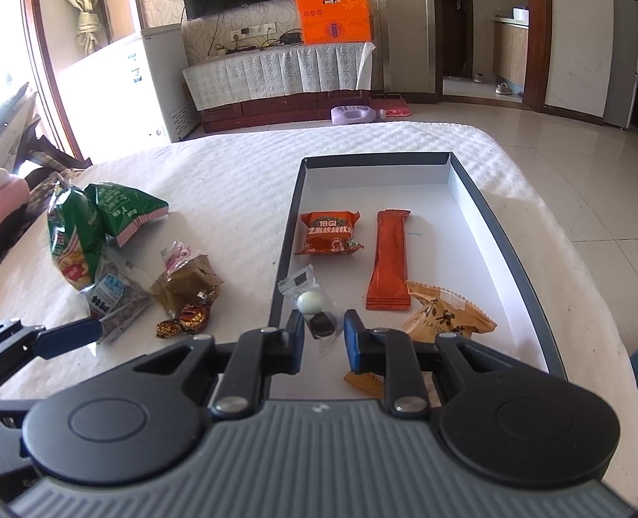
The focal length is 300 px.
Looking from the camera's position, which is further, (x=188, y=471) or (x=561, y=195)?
(x=561, y=195)

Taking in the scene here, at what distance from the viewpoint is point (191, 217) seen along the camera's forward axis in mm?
338

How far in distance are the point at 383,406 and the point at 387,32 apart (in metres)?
2.160

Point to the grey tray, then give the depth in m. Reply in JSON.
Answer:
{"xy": [489, 244], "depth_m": 0.223}

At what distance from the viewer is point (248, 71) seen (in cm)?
152.0

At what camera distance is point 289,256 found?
0.749 ft

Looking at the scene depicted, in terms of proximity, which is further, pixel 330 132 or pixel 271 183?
pixel 330 132

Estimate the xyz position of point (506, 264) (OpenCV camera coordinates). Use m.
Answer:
(0.138, 0.006, 0.196)

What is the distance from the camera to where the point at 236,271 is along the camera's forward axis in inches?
10.31

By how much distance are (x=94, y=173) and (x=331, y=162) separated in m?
0.576

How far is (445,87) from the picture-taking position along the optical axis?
2168 millimetres

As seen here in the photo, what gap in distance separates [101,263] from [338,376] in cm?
23.5

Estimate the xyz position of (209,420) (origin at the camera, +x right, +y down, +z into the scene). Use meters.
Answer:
(-0.022, 0.033, 0.053)

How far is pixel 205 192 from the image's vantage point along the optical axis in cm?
37.7

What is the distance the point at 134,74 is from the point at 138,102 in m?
0.192

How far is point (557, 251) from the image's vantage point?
0.222 metres

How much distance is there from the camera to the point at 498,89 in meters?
2.116

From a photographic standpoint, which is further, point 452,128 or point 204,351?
point 452,128
